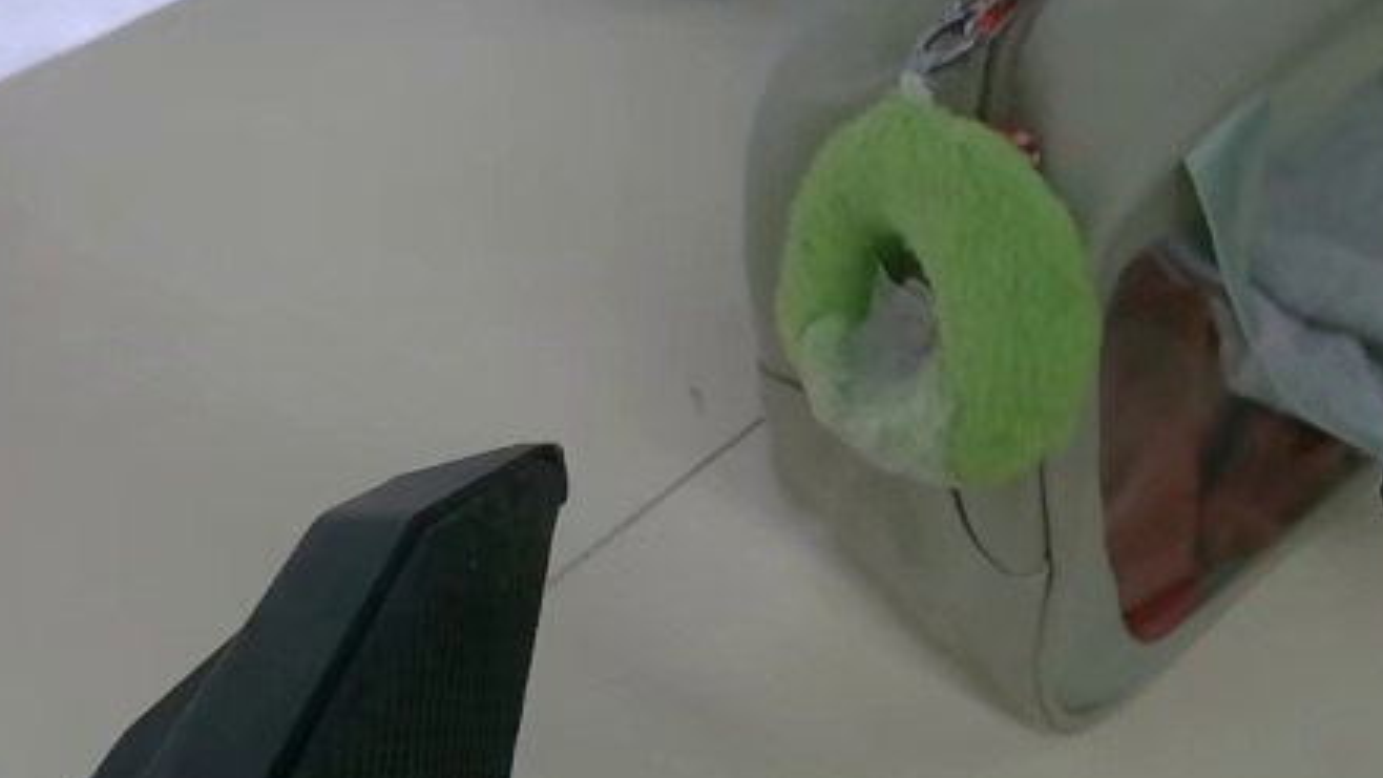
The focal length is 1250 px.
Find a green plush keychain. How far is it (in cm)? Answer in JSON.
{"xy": [943, 291], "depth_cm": 18.2}
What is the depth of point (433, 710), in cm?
7.4
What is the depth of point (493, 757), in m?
0.084
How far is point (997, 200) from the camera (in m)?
0.175
